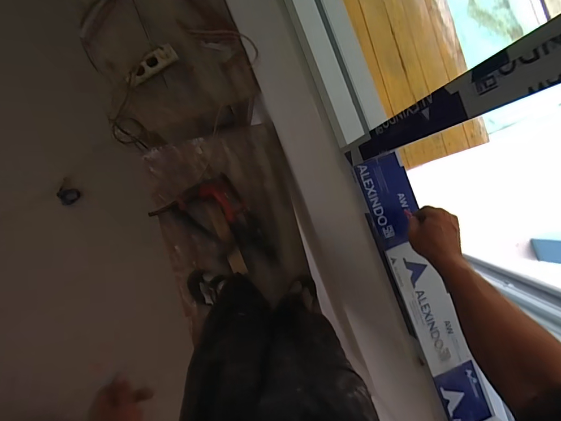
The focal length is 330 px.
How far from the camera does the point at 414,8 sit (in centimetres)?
127.5

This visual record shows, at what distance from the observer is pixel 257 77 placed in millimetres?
1197

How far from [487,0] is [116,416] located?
2816mm

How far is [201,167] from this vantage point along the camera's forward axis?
1.163m

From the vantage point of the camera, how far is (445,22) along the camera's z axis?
4.252 feet

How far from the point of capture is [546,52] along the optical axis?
0.246 metres

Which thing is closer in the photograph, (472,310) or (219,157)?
(472,310)

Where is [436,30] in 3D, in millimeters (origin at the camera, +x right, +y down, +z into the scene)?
(605, -698, 1290)

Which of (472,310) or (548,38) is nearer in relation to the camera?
(548,38)

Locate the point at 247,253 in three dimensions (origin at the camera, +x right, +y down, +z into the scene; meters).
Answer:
(-0.112, 0.148, 1.148)

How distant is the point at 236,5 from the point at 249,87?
0.301 meters

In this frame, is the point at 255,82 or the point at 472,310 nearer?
the point at 472,310

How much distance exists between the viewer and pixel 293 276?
1190mm

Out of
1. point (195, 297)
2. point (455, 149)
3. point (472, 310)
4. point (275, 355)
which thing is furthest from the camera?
point (455, 149)

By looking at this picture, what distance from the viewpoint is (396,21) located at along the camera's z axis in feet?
4.165

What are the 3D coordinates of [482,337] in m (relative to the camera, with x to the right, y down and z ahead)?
(0.251, 0.157, 0.412)

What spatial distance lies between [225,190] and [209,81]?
0.412m

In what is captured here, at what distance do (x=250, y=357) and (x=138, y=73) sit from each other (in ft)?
3.115

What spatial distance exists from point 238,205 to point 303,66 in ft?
1.735

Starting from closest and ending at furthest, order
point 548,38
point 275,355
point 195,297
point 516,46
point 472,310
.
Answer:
1. point 548,38
2. point 516,46
3. point 472,310
4. point 275,355
5. point 195,297

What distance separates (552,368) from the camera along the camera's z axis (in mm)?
343

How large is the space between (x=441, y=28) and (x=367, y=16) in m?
0.302

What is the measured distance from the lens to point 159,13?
1.180 meters
